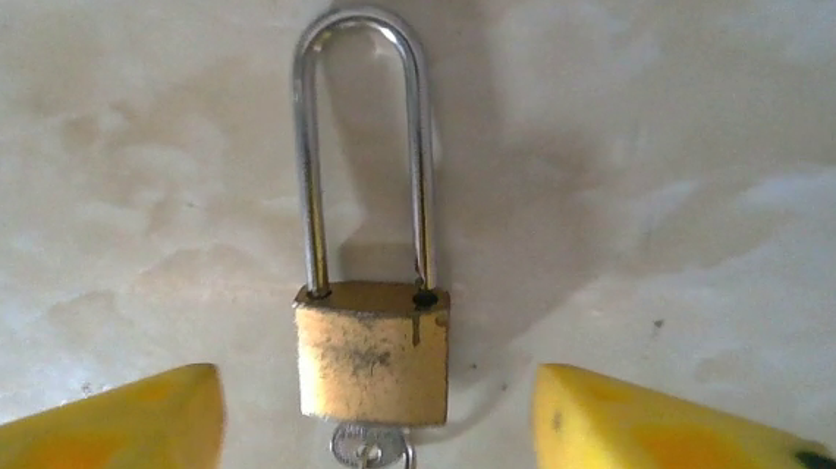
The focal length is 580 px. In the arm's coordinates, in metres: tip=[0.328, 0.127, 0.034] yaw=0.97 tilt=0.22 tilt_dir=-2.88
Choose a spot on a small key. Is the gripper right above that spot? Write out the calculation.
Small key: pixel (370, 452)
Where the gripper would land: (388, 345)
Gap right in the image ≈ -0.006 m
Gap up in the image ≈ -0.039 m
Image right, in the arm's axes = (cos(yaw), sin(yaw)) = (cos(0.97), sin(0.97)) = (0.565, 0.825)
Image up, in the arm's axes = (-sin(yaw), cos(yaw)) = (-0.825, 0.565)
Move = gap right × image right + gap up × image up = -0.006 × (0.565, 0.825) + (-0.039) × (-0.825, 0.565) = (0.029, -0.027) m
Target = tip + move = (0.328, 0.127) + (0.029, -0.027) = (0.357, 0.100) m
Distance to move = √(0.029² + (-0.027)²) = 0.040 m
Lined up (within 0.02 m)? 0.040 ≥ 0.02, so no
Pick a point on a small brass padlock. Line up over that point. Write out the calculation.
Small brass padlock: pixel (373, 353)
Where the gripper would land: (388, 345)
Gap right in the image ≈ -0.003 m
Gap up in the image ≈ -0.002 m
Image right, in the arm's axes = (cos(yaw), sin(yaw)) = (cos(0.97), sin(0.97)) = (0.565, 0.825)
Image up, in the arm's axes = (-sin(yaw), cos(yaw)) = (-0.825, 0.565)
Move = gap right × image right + gap up × image up = -0.003 × (0.565, 0.825) + (-0.002) × (-0.825, 0.565) = (0.000, -0.004) m
Target = tip + move = (0.328, 0.127) + (0.000, -0.004) = (0.328, 0.123) m
Distance to move = √(0.000² + (-0.004)²) = 0.004 m
Already lined up (within 0.02 m)? 0.004 < 0.02, so yes
